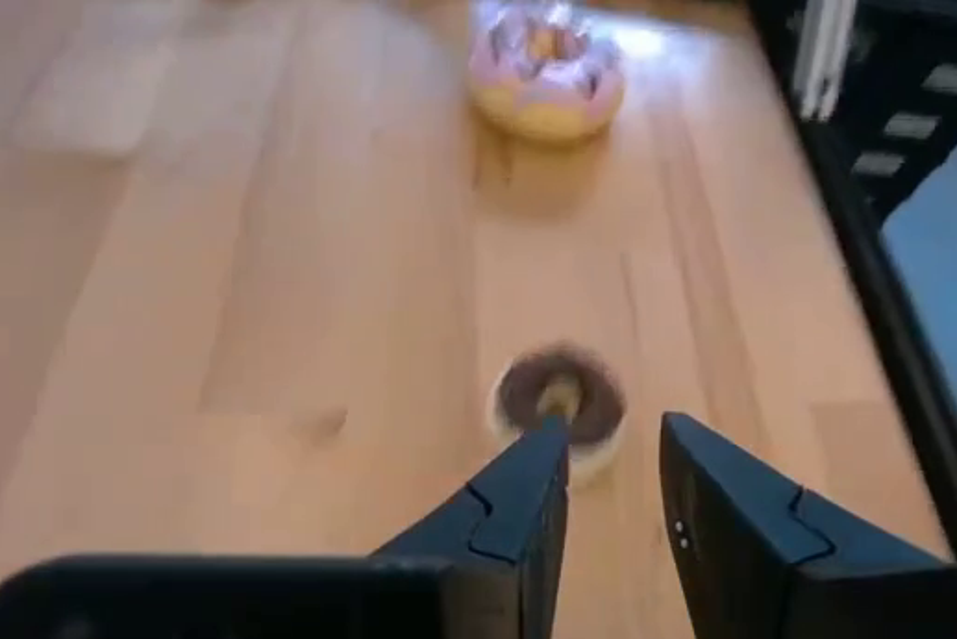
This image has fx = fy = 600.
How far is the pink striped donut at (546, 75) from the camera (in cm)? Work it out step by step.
Actual size: about 7.8 cm
Edges: (468, 67), (623, 84)
Size in the image = sqrt((623 - 468)^2 + (84 - 67)^2) = 156 px
Depth = focal length * actual size / size in the image = 600 * 7.8 / 156 = 30.0 cm
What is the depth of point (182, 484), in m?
0.20
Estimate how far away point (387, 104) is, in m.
0.31
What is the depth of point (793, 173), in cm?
34.4
